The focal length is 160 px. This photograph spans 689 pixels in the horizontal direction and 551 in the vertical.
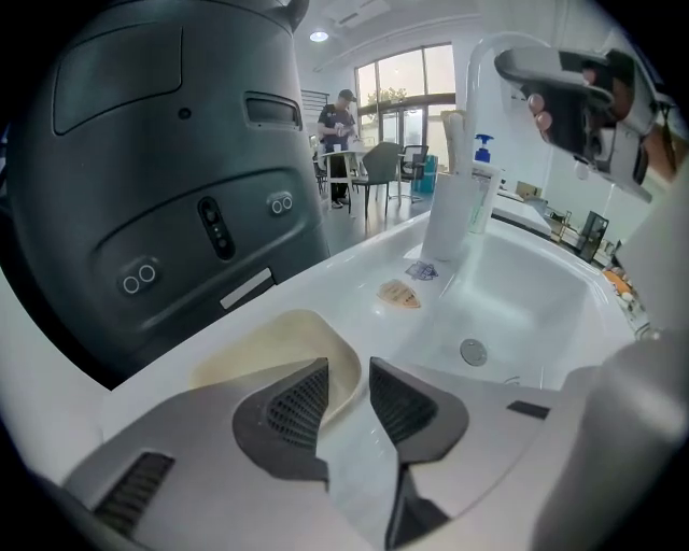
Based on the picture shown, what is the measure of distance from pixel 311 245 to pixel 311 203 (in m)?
0.09

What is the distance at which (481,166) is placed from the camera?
0.21 m

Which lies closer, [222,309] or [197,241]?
[197,241]

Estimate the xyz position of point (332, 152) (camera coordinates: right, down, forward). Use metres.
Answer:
(-0.177, -1.573, 1.736)

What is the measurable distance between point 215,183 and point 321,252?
0.26 m

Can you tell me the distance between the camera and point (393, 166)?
1.53m

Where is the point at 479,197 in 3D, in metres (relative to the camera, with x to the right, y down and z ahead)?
(0.251, -0.152, 0.237)

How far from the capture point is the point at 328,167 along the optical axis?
1758 mm

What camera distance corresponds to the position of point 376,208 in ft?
7.33

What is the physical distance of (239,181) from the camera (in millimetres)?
185

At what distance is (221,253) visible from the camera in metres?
0.20

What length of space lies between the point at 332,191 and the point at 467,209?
239.8cm

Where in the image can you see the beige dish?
(270, 350)

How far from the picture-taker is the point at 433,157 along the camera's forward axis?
2.63m

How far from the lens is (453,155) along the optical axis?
150 mm

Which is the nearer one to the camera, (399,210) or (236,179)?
(236,179)

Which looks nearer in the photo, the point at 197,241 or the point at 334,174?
the point at 197,241

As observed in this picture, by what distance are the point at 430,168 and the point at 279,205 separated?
3.56 metres
